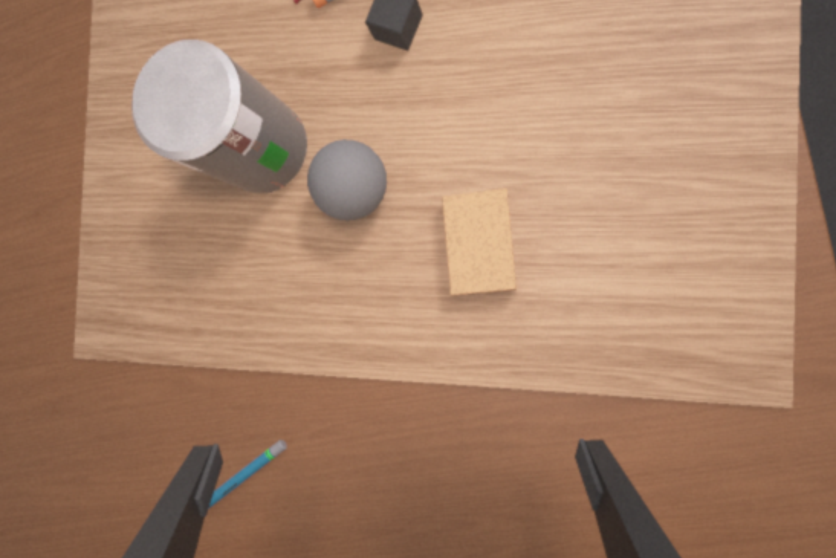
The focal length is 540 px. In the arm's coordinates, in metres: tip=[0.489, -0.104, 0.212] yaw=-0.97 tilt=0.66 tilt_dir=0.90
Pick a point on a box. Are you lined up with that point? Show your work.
Box: at (479, 242)
Going straight down, the gripper lands at: (476, 359)
Gap right in the picture ≈ 0.004 m
Gap up in the picture ≈ 0.082 m
Picture right, in the arm's axes = (cos(yaw), sin(yaw)) = (cos(-0.97), sin(-0.97)) = (0.565, -0.825)
Picture up, in the arm's axes = (-sin(yaw), cos(yaw)) = (0.825, 0.565)
Move = gap right × picture right + gap up × picture up = 0.004 × (0.565, -0.825) + 0.082 × (0.825, 0.565) = (0.070, 0.043) m
Goal = tip + move = (0.489, -0.104) + (0.070, 0.043) = (0.559, -0.061) m
Length of the move = √(0.070² + 0.043²) = 0.082 m
Lined up (within 0.02 m)? 0.082 ≥ 0.02, so no
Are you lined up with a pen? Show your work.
Pen: at (248, 471)
Going straight down, the gripper lands at: (476, 359)
Gap right in the picture ≈ -0.178 m
Gap up in the picture ≈ -0.088 m
Picture right, in the arm's axes = (cos(yaw), sin(yaw)) = (cos(-0.97), sin(-0.97)) = (0.565, -0.825)
Picture up, in the arm's axes = (-sin(yaw), cos(yaw)) = (0.825, 0.565)
Move = gap right × picture right + gap up × picture up = -0.178 × (0.565, -0.825) + (-0.088) × (0.825, 0.565) = (-0.173, 0.097) m
Goal = tip + move = (0.489, -0.104) + (-0.173, 0.097) = (0.316, -0.007) m
Length of the move = √((-0.173)² + 0.097²) = 0.198 m
Lined up (within 0.02 m)? 0.198 ≥ 0.02, so no
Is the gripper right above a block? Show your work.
Block: at (395, 17)
Going straight down, the gripper lands at: (476, 359)
Gap right in the picture ≈ -0.052 m
Gap up in the picture ≈ 0.243 m
Picture right, in the arm's axes = (cos(yaw), sin(yaw)) = (cos(-0.97), sin(-0.97)) = (0.565, -0.825)
Picture up, in the arm's axes = (-sin(yaw), cos(yaw)) = (0.825, 0.565)
Move = gap right × picture right + gap up × picture up = -0.052 × (0.565, -0.825) + 0.243 × (0.825, 0.565) = (0.171, 0.180) m
Goal = tip + move = (0.489, -0.104) + (0.171, 0.180) = (0.660, 0.076) m
Length of the move = √(0.171² + 0.180²) = 0.248 m
Lined up (within 0.02 m)? 0.248 ≥ 0.02, so no
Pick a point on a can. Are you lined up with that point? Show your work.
Can: at (217, 118)
Going straight down, the gripper lands at: (476, 359)
Gap right in the picture ≈ -0.140 m
Gap up in the picture ≈ 0.151 m
Picture right, in the arm's axes = (cos(yaw), sin(yaw)) = (cos(-0.97), sin(-0.97)) = (0.565, -0.825)
Picture up, in the arm's axes = (-sin(yaw), cos(yaw)) = (0.825, 0.565)
Move = gap right × picture right + gap up × picture up = -0.140 × (0.565, -0.825) + 0.151 × (0.825, 0.565) = (0.045, 0.201) m
Goal = tip + move = (0.489, -0.104) + (0.045, 0.201) = (0.534, 0.097) m
Length of the move = √(0.045² + 0.201²) = 0.206 m
Lined up (within 0.02 m)? 0.206 ≥ 0.02, so no
